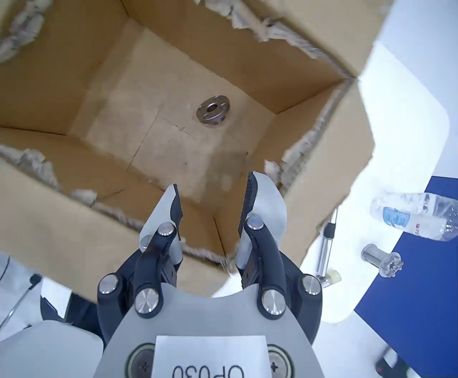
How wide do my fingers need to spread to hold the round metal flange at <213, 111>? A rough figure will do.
0.06 meters
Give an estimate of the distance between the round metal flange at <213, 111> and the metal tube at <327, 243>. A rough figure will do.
0.37 meters
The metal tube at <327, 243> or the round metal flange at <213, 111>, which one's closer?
the round metal flange
